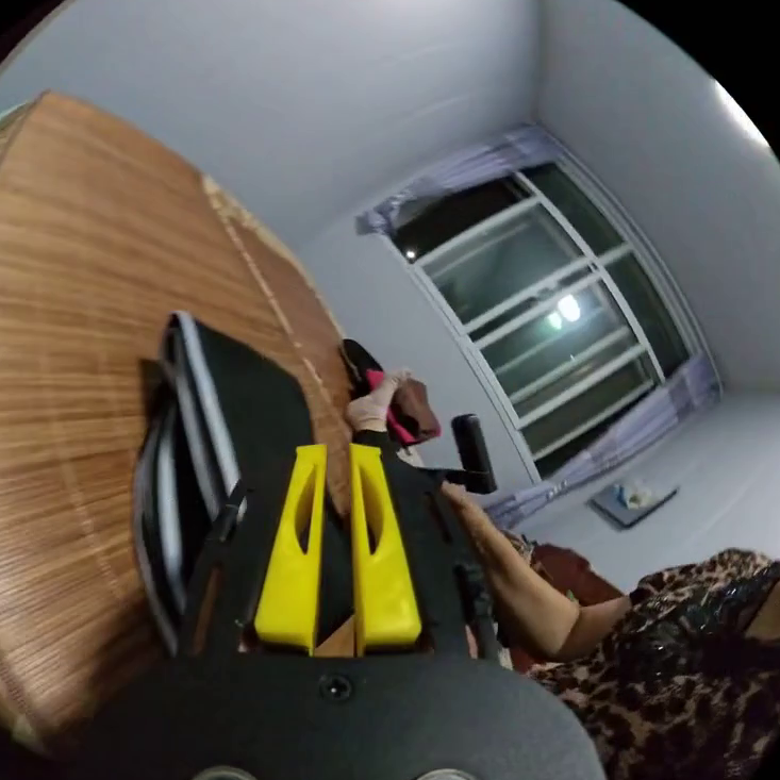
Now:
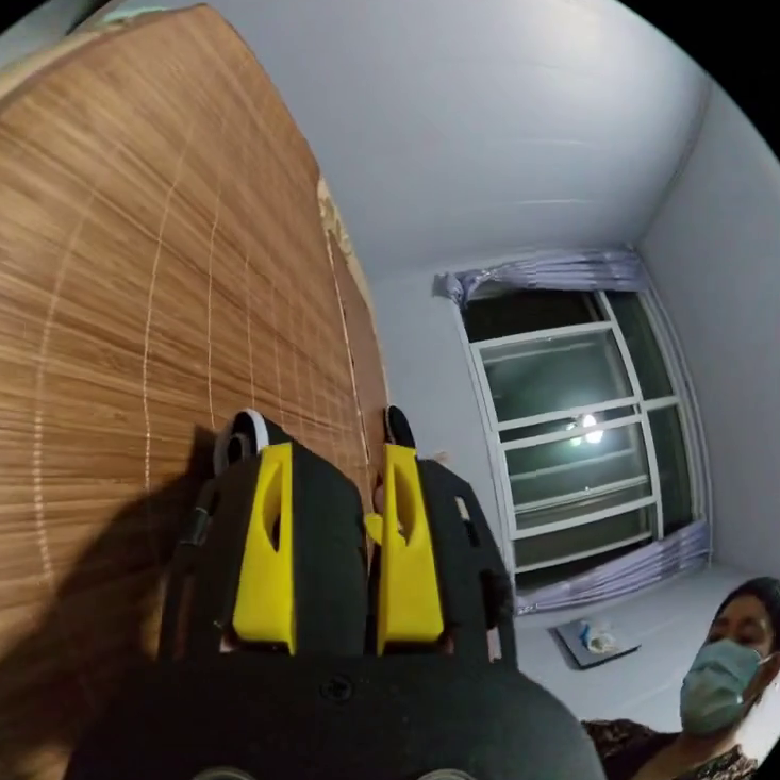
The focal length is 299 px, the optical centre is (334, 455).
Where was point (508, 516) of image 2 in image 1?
[506, 408]
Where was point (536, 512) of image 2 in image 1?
[532, 396]
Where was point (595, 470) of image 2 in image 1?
[574, 338]
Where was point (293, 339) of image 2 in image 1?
[205, 299]
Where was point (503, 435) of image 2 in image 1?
[473, 335]
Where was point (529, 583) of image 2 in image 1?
[550, 466]
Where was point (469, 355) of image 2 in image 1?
[413, 275]
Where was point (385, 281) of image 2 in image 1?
[312, 240]
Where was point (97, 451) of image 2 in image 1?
[78, 364]
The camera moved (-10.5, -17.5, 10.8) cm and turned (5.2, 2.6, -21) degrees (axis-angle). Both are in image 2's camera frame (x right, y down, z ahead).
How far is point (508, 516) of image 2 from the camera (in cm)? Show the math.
Same point in image 1: (506, 408)
Lens distortion: too large to triangulate
Estimated depth ≈ 228.8 cm
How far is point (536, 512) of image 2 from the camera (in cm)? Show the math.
Same point in image 1: (532, 396)
Lens distortion: too large to triangulate
Estimated depth ≈ 229.0 cm
